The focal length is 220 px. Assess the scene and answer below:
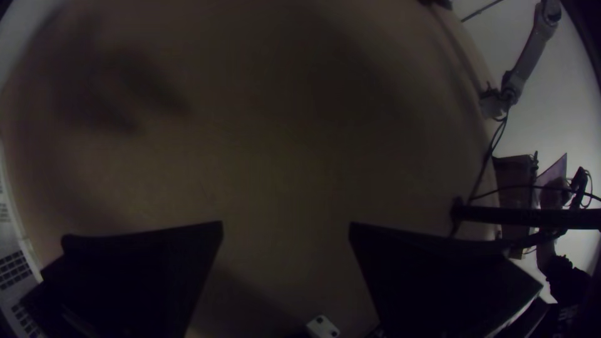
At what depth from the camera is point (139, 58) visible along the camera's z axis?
183 millimetres

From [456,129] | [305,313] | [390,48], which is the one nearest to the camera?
[305,313]

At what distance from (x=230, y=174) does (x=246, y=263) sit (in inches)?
3.65

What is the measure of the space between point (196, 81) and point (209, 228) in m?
0.176

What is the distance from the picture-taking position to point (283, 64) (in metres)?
0.228

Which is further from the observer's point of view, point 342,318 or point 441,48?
point 441,48

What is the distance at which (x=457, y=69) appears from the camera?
34.3 centimetres

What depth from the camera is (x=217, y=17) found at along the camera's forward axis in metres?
0.209

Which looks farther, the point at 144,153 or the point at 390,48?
the point at 390,48

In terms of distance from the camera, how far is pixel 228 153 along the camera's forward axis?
0.208 meters

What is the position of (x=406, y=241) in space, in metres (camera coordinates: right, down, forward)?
(0.041, 0.023, 0.062)

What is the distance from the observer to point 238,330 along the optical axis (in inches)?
7.78

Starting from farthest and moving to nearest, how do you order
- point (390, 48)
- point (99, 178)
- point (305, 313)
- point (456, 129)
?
point (456, 129) → point (390, 48) → point (305, 313) → point (99, 178)

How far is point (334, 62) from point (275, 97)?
99 mm

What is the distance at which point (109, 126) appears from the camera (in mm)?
173

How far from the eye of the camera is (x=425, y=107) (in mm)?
288

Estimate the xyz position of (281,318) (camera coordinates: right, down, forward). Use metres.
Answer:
(-0.005, 0.169, 0.211)

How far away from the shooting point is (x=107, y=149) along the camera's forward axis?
0.172 meters

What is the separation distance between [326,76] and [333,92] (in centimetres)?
2.3

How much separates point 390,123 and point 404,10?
0.304 m

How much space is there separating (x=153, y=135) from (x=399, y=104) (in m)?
0.318

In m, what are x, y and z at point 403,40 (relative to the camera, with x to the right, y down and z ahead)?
(0.211, -0.237, 0.291)

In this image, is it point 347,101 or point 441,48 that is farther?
point 441,48
